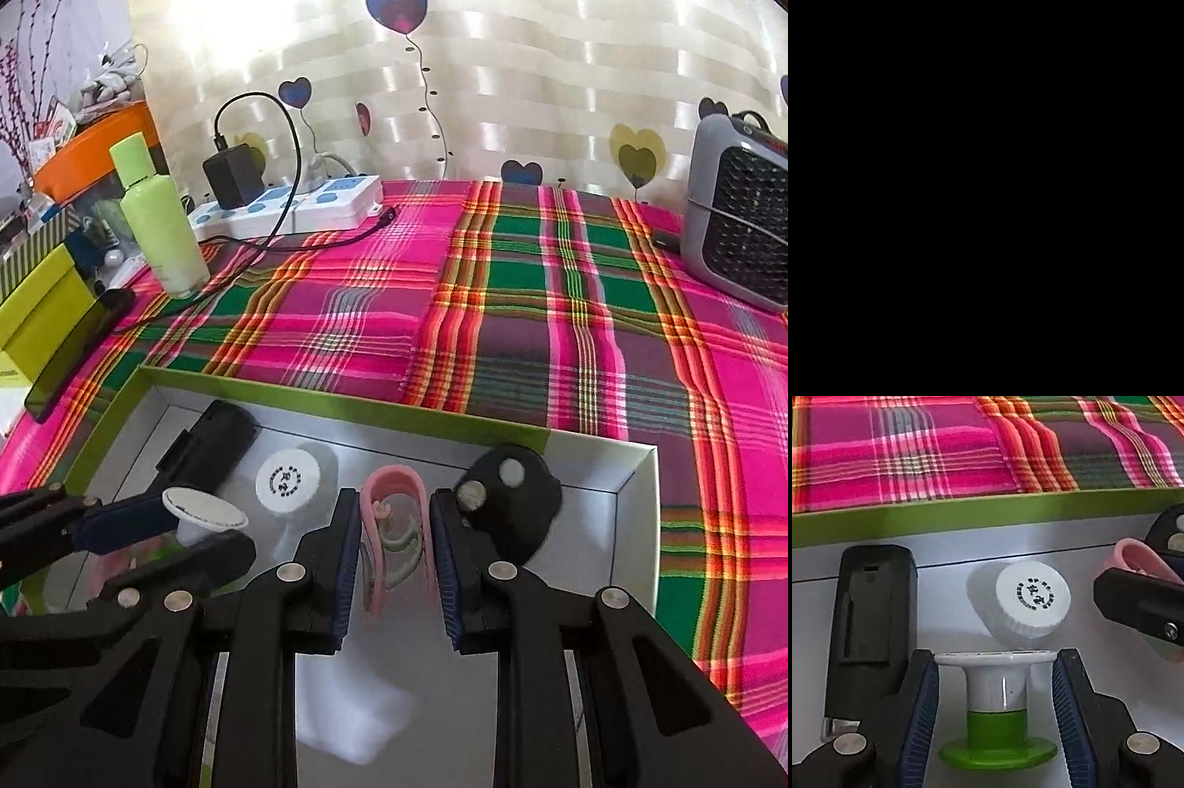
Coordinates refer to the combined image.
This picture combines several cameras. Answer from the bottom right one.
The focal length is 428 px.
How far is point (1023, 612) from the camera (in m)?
0.136
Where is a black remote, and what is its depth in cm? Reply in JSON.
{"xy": [874, 617], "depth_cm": 12.3}
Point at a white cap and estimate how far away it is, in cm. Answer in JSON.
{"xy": [1033, 599], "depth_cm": 13.9}
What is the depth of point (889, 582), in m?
0.132
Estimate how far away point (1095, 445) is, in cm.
23.2
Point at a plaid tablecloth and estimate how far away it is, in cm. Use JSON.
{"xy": [891, 443], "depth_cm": 20.5}
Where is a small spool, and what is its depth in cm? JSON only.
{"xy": [999, 710], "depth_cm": 10.4}
